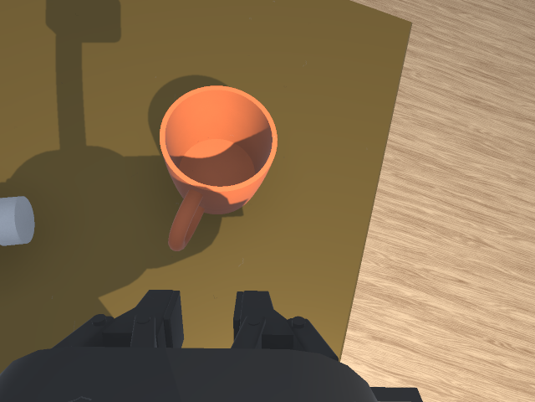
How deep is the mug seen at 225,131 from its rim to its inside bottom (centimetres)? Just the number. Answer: 6.2
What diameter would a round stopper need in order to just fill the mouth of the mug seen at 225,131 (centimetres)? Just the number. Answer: 6.7
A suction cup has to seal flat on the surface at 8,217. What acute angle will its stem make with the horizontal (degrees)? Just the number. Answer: 82
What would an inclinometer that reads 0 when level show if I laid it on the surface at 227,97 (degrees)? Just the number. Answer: 89
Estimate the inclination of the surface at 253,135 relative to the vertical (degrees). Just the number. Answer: 4
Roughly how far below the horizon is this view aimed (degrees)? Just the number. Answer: 70
